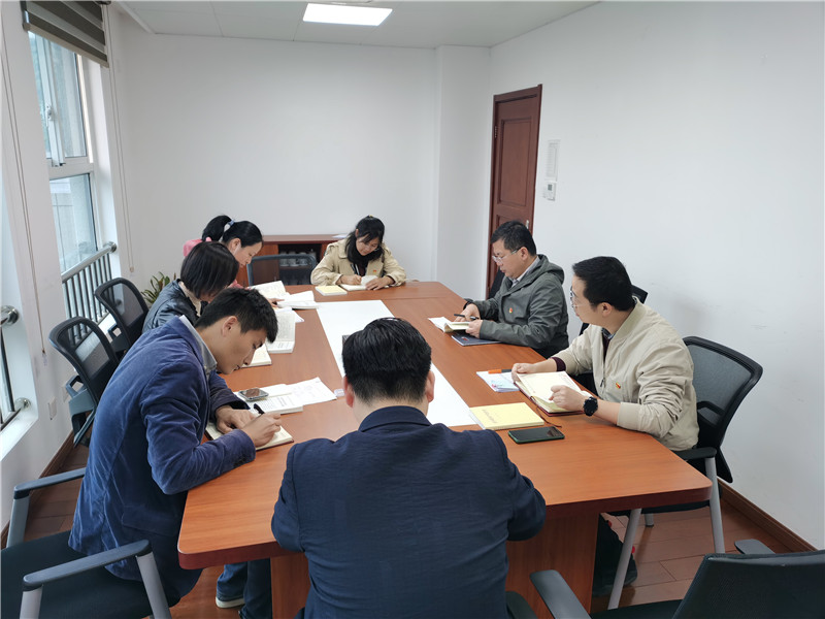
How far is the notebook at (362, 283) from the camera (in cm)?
423.7
